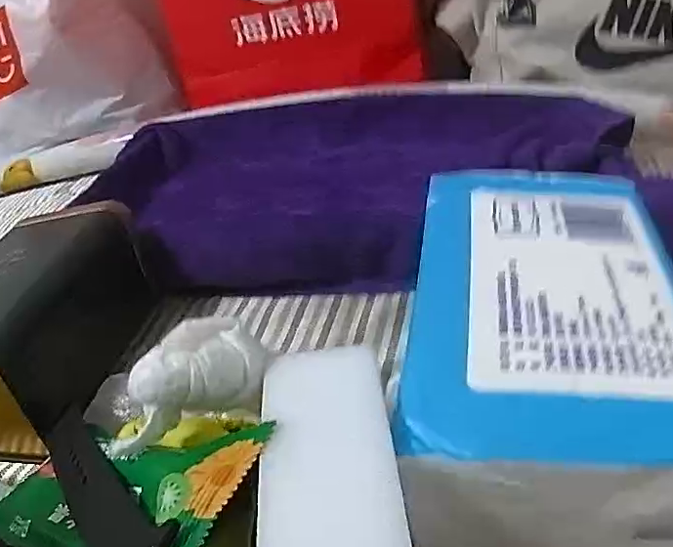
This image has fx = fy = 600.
Prompt: Work out how far the spot at (476,156) is from the camera's viewpoint. [cm]
Response: About 39.1 cm.

Prompt: Which of these two is further from the camera: the spot at (373,428), the spot at (390,58)?
Response: The spot at (390,58).

Prompt: which is deeper the spot at (98,10) or the spot at (30,525)
Response: The spot at (98,10).

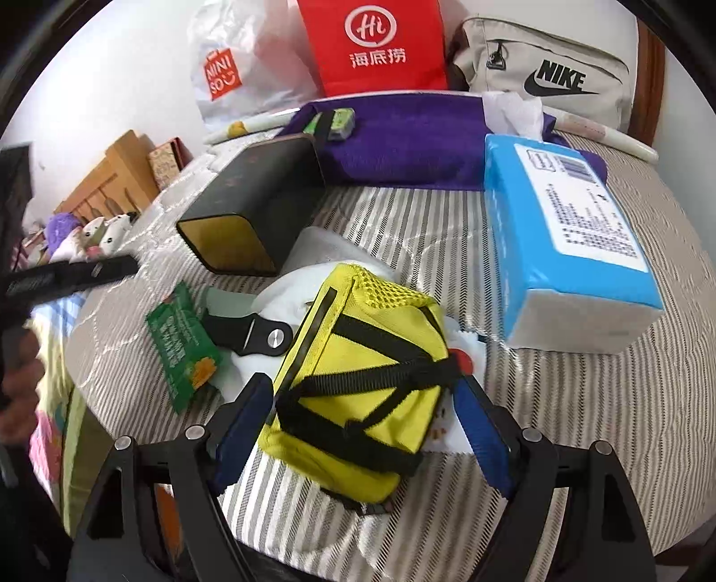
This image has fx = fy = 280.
Prompt: Work out how far the spot at (182,127) is from the camera's viewpoint. [cm]
Response: About 56.8 cm.

Prompt: Which of these two is further from the camera: the spot at (562,433), the spot at (433,78)?
Response: The spot at (433,78).

Prompt: which is deeper the spot at (530,335) or the spot at (279,83)
Response: The spot at (279,83).

